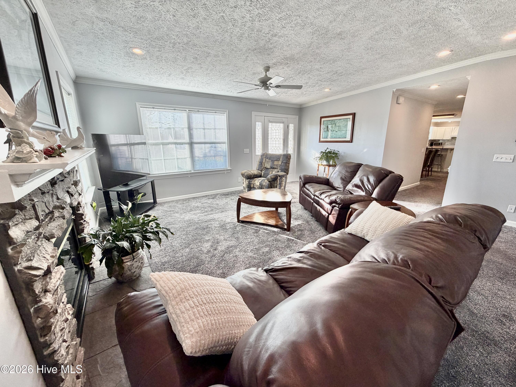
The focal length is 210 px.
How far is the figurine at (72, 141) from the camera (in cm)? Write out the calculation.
Opposite edges: (59, 137), (84, 137)
Real span ≈ 22.0 cm
Apparent span = 84 - 59 = 25 px
Depth = focal length * real span / apparent span = 210 * 22.0 / 25 = 184.8 cm
